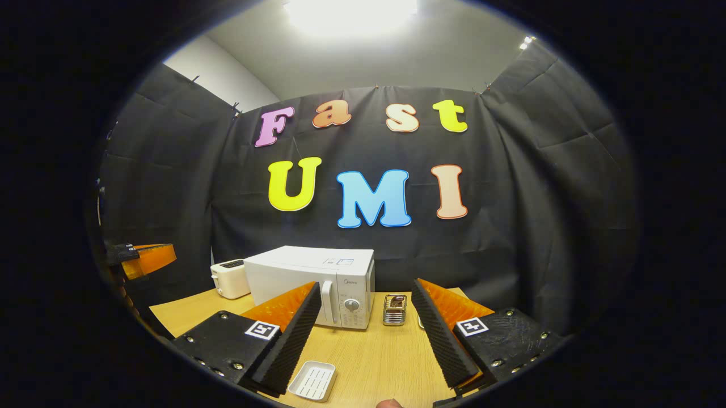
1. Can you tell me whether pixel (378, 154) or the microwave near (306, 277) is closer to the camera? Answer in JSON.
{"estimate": "microwave near (306, 277)"}
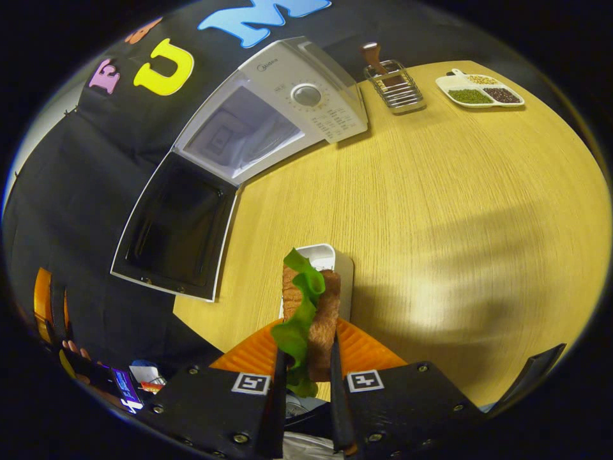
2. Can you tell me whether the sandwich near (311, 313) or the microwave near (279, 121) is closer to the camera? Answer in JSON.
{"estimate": "sandwich"}
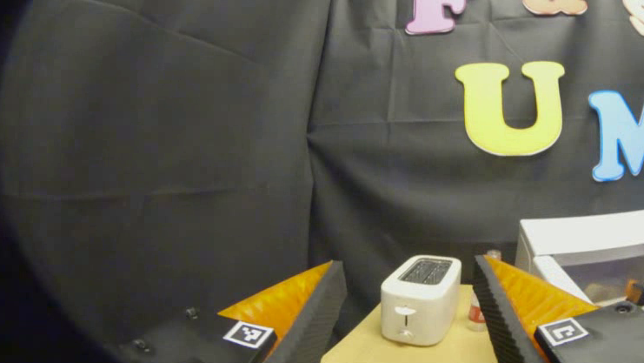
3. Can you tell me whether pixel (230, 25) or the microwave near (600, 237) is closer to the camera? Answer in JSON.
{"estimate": "microwave near (600, 237)"}
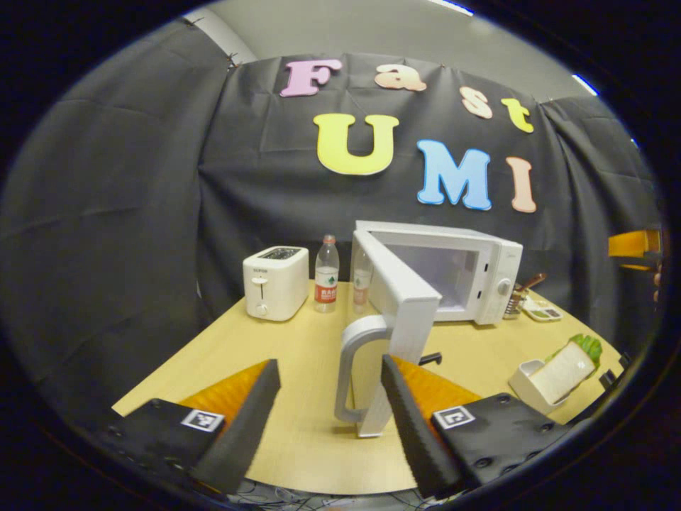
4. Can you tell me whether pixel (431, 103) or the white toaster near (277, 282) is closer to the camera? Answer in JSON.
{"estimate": "white toaster near (277, 282)"}
